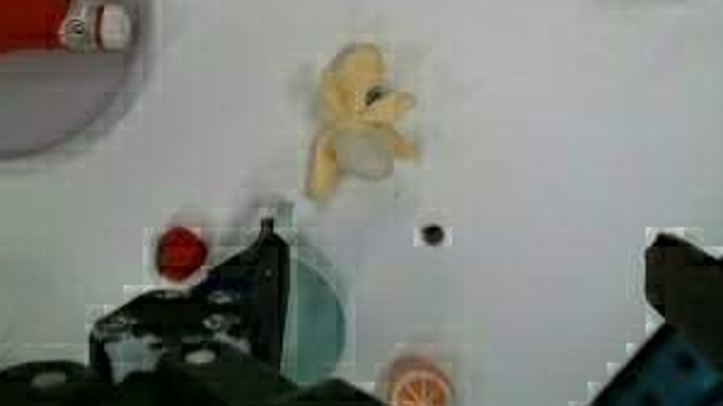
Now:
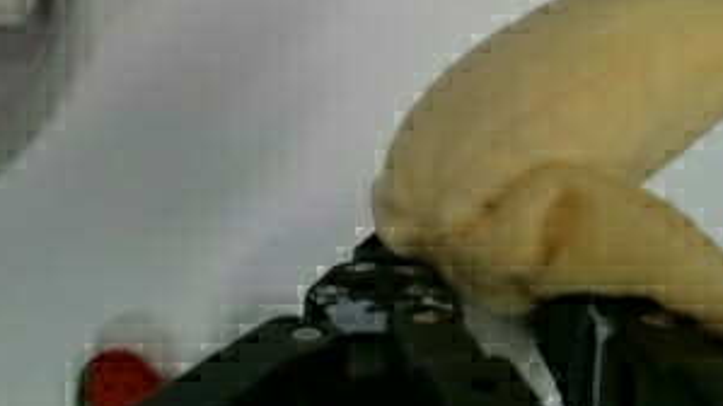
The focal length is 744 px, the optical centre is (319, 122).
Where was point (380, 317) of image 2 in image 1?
on the gripper
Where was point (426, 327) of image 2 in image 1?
on the gripper
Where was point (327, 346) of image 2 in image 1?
on the gripper
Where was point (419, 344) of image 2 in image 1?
on the gripper
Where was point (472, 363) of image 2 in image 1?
on the gripper
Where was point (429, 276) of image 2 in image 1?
on the gripper
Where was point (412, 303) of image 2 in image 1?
on the gripper
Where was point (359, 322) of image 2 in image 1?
on the gripper
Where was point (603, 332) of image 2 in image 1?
on the gripper
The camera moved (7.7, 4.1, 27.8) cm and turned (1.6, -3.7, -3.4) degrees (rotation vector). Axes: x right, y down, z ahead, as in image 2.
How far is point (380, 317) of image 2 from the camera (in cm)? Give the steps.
Match in image 1: it moves with the camera, so can't triangulate
Depth ≈ 11.6 cm
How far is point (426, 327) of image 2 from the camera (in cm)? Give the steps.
Match in image 1: it moves with the camera, so can't triangulate
Depth ≈ 11.0 cm
